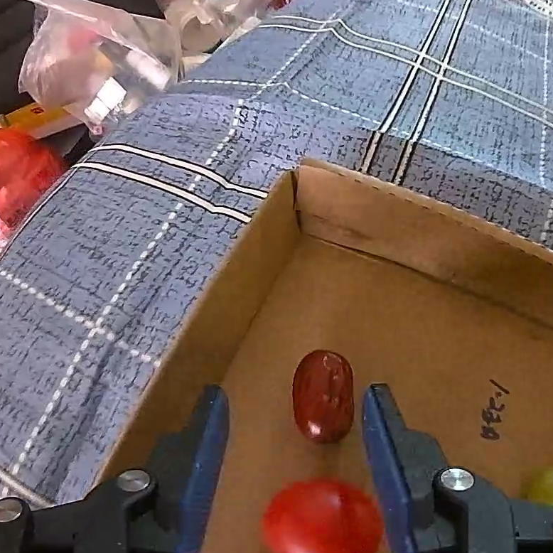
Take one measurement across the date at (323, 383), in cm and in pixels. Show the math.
True size ~ 3.1 cm
Edge pixels: (323, 350), (323, 443)
Size in pixels = 443 - 350 = 93 px
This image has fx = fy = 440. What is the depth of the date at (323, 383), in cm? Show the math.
Depth = focal length * true size / size in pixels = 440 * 3.1 / 93 = 14.7 cm
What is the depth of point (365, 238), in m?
0.171
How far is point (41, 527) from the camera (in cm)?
6.5
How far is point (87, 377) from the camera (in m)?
0.148
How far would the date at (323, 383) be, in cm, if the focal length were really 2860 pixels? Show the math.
Depth = focal length * true size / size in pixels = 2860 * 3.1 / 93 = 95.3 cm
